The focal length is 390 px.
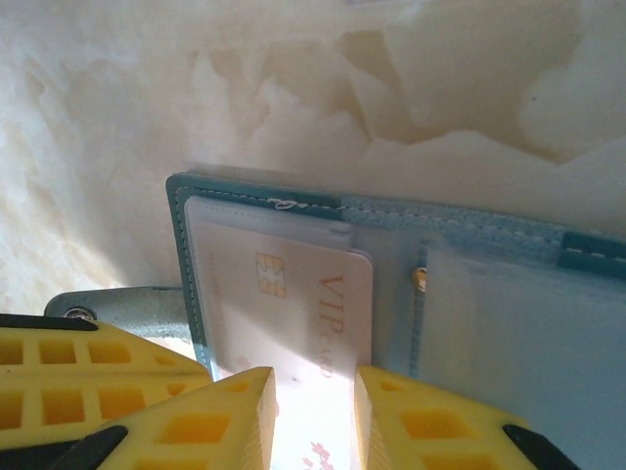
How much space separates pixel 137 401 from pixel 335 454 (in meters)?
0.06

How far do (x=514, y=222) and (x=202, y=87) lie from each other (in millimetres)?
80

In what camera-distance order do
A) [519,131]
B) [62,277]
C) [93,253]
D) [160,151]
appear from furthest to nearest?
[62,277], [93,253], [160,151], [519,131]

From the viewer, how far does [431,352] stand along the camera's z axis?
0.271ft

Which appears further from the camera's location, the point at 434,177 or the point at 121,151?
the point at 121,151

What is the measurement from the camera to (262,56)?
0.284ft

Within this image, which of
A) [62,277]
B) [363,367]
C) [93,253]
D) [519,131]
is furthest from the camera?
[62,277]

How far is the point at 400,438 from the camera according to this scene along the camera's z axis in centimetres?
6.0

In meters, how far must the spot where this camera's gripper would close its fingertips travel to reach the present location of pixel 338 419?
0.02

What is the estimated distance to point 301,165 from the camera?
9.2cm

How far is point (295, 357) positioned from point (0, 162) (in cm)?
17.7

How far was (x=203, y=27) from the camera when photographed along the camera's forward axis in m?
0.09

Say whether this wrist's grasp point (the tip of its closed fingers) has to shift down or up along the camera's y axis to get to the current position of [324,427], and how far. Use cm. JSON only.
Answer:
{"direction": "down", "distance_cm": 1.8}

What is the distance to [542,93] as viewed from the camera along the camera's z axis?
0.06 m

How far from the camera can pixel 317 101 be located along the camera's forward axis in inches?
3.28

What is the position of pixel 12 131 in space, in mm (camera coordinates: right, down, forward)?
(-130, -46, 164)

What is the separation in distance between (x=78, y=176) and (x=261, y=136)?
9.5 centimetres

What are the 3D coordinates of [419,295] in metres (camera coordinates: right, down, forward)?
(0.022, 0.012, 0.081)

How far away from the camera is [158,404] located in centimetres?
7.1

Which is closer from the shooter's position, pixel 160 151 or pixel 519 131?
pixel 519 131

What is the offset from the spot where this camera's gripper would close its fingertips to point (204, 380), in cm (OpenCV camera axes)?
(-3.1, 0.5, 1.5)

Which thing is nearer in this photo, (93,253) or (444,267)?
(444,267)

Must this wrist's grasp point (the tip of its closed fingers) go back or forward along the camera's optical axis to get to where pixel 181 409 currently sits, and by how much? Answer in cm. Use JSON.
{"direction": "back", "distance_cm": 2.3}

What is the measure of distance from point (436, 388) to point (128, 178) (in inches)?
4.53

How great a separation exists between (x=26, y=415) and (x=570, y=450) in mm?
107

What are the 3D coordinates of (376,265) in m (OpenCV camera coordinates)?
(0.013, 0.006, 0.082)

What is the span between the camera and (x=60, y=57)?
12.7cm
